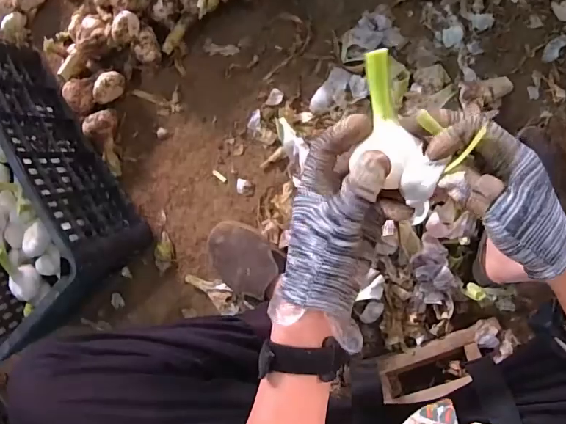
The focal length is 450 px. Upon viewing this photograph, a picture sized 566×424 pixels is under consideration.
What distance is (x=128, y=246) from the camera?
70.4 centimetres

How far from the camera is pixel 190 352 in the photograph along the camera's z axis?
412 millimetres

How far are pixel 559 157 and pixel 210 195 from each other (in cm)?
52.8

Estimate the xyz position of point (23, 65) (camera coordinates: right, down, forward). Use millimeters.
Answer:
(-460, -252, 664)

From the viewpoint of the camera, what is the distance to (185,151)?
27.33 inches

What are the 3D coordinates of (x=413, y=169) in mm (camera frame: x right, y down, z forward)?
(90, -30, 301)

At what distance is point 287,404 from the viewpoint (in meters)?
0.316

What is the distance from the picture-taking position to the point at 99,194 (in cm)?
68.5

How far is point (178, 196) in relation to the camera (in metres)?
0.704

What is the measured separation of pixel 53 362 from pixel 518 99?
68.0 centimetres

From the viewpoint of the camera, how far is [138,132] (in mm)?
711

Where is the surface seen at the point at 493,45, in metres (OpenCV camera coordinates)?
(0.303, -0.249, 0.578)

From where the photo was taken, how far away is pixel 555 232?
0.851ft

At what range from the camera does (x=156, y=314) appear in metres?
0.732
